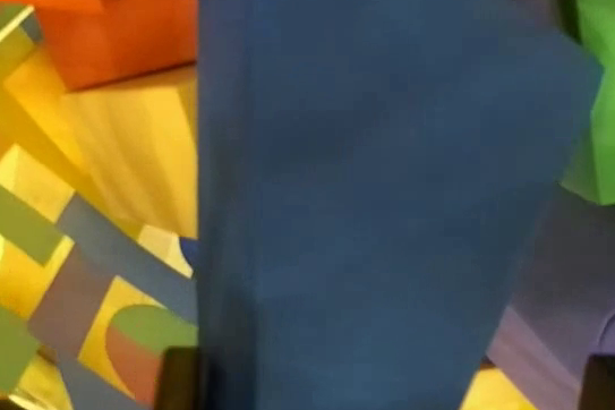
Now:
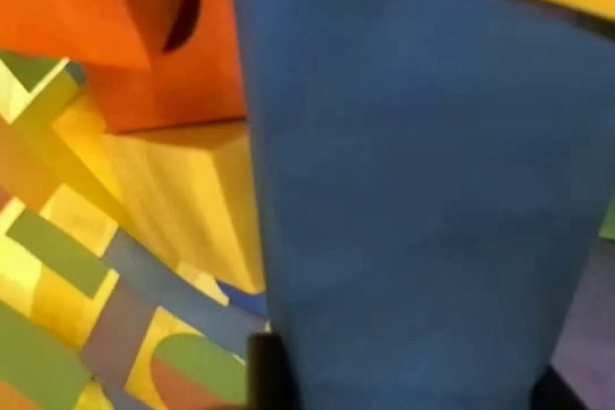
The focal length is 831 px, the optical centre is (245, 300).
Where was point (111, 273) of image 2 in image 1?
[65, 240]
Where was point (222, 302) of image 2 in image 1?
[184, 273]
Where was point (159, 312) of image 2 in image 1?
[116, 282]
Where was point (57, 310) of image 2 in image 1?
[5, 277]
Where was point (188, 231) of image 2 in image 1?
[145, 192]
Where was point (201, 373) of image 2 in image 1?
[160, 345]
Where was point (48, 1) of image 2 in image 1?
out of view
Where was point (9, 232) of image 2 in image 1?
out of view
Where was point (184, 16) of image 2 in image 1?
out of view
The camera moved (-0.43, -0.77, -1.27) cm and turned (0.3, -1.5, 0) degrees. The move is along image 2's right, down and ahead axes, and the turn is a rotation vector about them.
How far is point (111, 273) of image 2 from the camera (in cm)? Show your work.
Same point in image 1: (65, 240)
Lens distortion: small
Without the rotation = (65, 240) rotated by (-0.3, 1.5, 0) degrees = (88, 245)
Shift in y = 245 - 273 = -28 px
Pixels from centre = 245 - 300 = -55 px
Depth = (focal length × move down - pixels from centre × move ahead) / shift = (831 × (-0.77) - (-55) × (-1.27)) / (-28) = (-639.87 - 69.85) / (-28) = -709.72 / (-28) = 25.3 cm
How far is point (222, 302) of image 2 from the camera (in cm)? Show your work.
Same point in image 1: (184, 273)
Lens distortion: small
Without the rotation = (184, 273) rotated by (-0.3, 1.5, 0) degrees = (206, 277)
Shift in y = 277 - 302 = -25 px
Pixels from centre = 277 - 300 = -23 px
Depth = (focal length × move down - pixels from centre × move ahead) / shift = (831 × (-0.77) - (-23) × (-1.27)) / (-25) = (-639.87 - 29.21) / (-25) = -669.08 / (-25) = 26.8 cm
